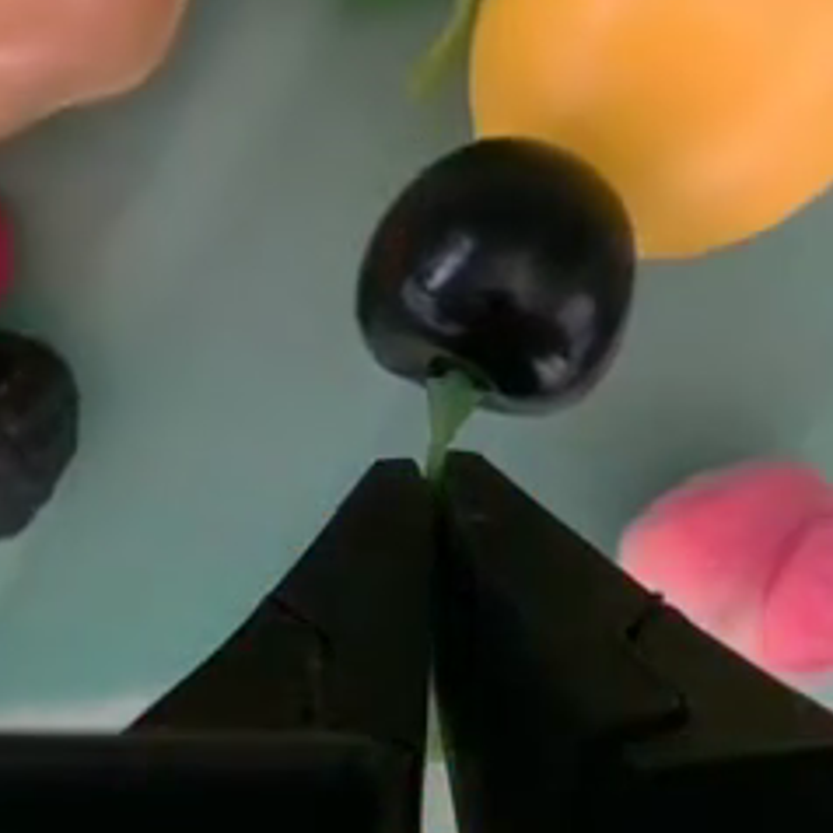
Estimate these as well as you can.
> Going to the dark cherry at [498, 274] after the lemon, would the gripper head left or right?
left
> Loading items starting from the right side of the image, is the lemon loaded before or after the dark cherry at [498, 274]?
before
